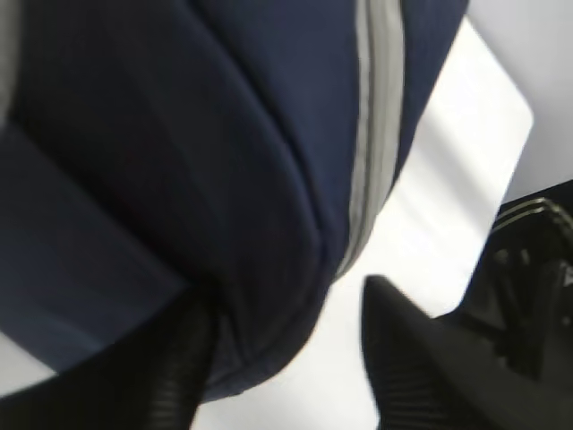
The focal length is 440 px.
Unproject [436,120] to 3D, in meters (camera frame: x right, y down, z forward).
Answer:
(0.154, -0.082, 0.454)

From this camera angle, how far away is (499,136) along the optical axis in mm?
512

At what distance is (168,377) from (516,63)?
66.9 centimetres

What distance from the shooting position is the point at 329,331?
29.8cm

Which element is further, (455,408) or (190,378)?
(190,378)

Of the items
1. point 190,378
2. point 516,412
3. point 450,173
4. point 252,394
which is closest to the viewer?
point 516,412

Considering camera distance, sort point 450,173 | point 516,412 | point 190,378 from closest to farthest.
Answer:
point 516,412
point 190,378
point 450,173

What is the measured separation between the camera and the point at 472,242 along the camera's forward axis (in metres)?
0.42

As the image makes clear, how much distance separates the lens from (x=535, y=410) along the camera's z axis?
0.200 ft

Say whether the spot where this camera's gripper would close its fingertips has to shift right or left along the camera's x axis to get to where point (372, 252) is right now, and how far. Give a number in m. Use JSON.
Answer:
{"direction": "right", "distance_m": 0.065}

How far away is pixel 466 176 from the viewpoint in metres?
0.45

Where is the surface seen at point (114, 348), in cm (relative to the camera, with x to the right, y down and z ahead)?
(-3.1, 2.6, 7.9)

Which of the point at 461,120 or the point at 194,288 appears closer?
the point at 194,288

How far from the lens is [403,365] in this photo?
9.1 cm

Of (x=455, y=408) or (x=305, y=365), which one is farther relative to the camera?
(x=305, y=365)

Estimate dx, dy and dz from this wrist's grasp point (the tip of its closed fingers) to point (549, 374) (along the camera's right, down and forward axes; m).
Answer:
(0.231, 0.123, 0.274)

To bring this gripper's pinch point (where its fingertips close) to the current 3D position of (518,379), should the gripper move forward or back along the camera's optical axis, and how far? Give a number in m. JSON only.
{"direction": "back", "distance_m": 0.048}

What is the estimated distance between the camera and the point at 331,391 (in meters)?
0.28

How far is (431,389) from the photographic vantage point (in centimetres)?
7.5

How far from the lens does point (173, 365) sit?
0.08 meters

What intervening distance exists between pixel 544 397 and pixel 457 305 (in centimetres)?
33.6

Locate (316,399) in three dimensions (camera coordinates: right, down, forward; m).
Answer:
(0.019, 0.124, 0.276)

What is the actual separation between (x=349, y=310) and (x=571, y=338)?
231mm

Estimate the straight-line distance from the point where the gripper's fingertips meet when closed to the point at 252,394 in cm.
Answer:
16.1

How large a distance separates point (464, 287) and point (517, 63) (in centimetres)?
38.2
